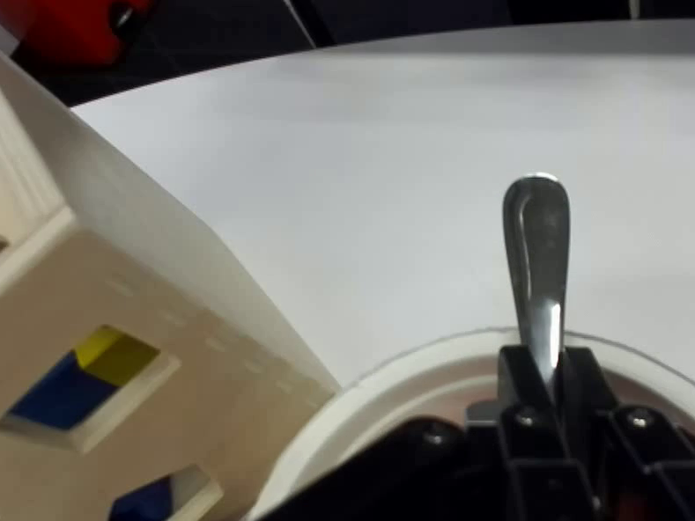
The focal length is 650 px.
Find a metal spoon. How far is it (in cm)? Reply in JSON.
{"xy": [537, 208], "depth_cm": 18.0}
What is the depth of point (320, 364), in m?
0.265
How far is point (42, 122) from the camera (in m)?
0.191
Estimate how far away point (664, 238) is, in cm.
24.3
